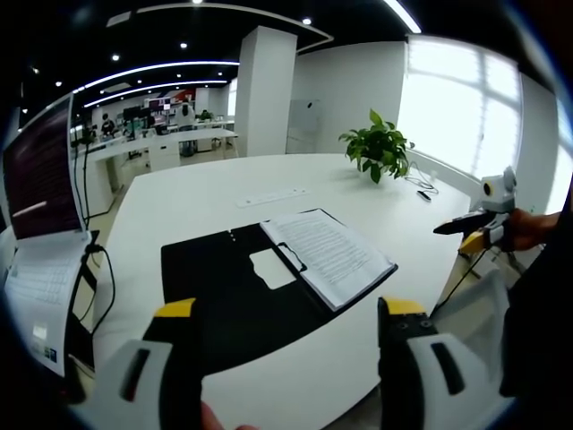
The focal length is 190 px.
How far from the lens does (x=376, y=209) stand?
0.673 metres

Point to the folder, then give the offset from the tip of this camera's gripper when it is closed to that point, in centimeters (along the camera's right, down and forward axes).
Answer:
[235,290], offset (-10.3, 8.1, 20.3)

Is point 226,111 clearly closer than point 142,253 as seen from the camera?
No

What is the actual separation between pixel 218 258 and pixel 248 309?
0.478ft

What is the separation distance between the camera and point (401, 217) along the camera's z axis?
638 millimetres

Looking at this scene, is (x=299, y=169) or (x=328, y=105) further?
(x=328, y=105)

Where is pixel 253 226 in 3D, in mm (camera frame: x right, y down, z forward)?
(-94, 30, 504)

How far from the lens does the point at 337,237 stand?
472 mm

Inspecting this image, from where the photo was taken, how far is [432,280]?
0.354 metres

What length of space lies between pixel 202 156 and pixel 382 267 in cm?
461.7

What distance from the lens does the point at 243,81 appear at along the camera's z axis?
95.08 inches

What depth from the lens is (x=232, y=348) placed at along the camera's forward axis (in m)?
0.220

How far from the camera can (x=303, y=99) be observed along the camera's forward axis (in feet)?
10.238

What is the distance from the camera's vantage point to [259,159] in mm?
1115

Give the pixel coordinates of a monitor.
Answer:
[40,171]

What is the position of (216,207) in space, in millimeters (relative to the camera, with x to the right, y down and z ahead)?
(-233, -25, 574)

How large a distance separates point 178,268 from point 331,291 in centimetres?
31.5

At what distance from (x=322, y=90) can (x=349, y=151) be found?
105.54 inches

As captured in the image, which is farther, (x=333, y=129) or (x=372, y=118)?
(x=333, y=129)
